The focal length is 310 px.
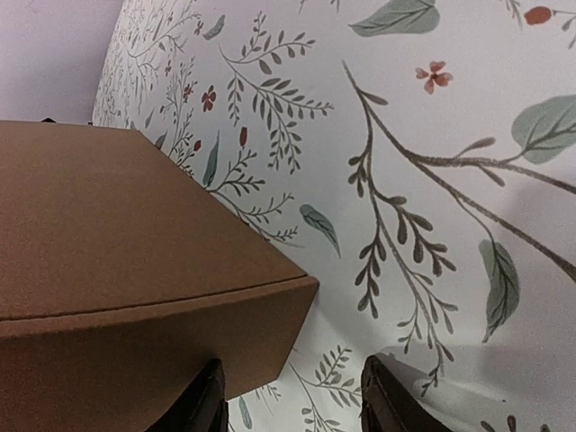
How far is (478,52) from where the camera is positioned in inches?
2.61

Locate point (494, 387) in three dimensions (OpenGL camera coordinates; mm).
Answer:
(58, -49, -64)

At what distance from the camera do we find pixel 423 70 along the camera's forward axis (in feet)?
0.26

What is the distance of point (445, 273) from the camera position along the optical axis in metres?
0.08

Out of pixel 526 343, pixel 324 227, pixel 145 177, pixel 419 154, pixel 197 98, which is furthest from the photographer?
pixel 197 98

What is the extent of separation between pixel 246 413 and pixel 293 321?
8.8cm

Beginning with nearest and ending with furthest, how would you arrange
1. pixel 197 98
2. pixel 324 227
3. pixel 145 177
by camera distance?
pixel 324 227, pixel 145 177, pixel 197 98

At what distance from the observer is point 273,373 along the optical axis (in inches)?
4.91

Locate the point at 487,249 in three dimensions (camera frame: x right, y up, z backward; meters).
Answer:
(0.052, -0.009, -0.069)

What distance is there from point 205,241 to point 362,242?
2.26 inches

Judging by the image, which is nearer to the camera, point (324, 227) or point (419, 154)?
point (419, 154)

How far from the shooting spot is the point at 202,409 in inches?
2.60

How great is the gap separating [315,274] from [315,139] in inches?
1.97

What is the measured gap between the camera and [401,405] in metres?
0.06

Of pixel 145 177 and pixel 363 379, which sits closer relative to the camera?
pixel 363 379

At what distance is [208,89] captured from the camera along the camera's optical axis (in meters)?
0.17

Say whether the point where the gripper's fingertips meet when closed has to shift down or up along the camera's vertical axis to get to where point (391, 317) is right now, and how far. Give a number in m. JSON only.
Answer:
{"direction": "up", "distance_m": 0.020}

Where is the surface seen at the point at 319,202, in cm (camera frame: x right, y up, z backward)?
(1.1, 0.4, -11.1)

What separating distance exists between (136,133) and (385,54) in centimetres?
23.6

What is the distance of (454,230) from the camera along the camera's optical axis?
0.248ft

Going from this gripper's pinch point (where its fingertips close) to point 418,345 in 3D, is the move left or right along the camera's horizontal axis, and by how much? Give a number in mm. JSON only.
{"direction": "right", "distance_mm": 38}

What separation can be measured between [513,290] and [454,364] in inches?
1.11

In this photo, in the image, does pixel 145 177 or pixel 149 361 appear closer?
pixel 149 361

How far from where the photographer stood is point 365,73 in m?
0.09

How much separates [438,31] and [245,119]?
97 mm

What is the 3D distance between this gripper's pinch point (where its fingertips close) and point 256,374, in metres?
0.03

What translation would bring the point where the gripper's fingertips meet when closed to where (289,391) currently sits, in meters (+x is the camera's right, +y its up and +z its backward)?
(-0.001, -0.028, -0.032)
